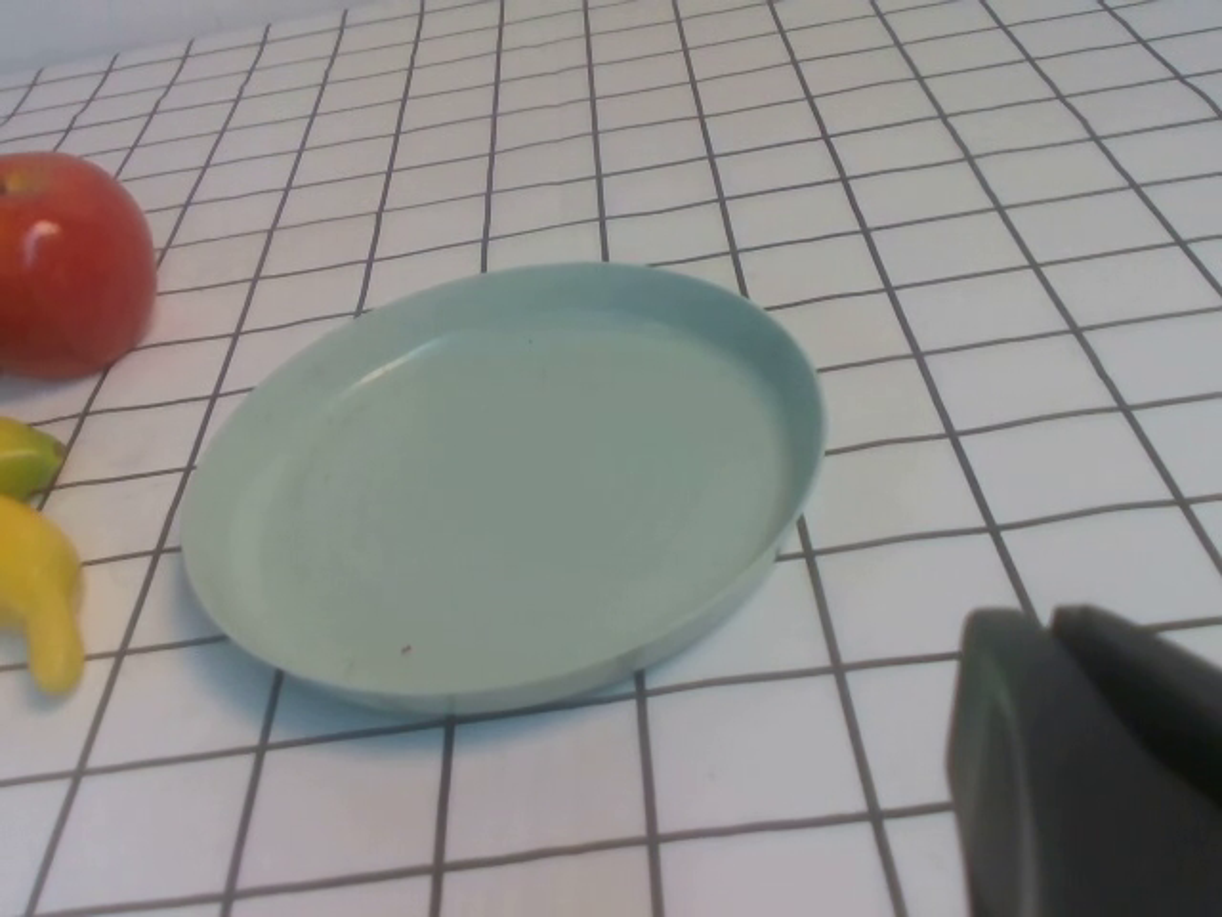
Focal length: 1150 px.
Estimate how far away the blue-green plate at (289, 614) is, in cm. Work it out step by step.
Actual span ≈ 19.6 cm
Opposite edges: (186, 562), (823, 420)
Span in pixels = √((823 − 186)² + (562 − 420)²) = 653 px
Depth = focal length × actual span ÷ span in pixels = 1150 × 19.6 ÷ 653 = 34.5 cm
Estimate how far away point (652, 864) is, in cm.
26.7
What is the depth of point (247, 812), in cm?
30.1
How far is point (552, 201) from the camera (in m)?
0.514
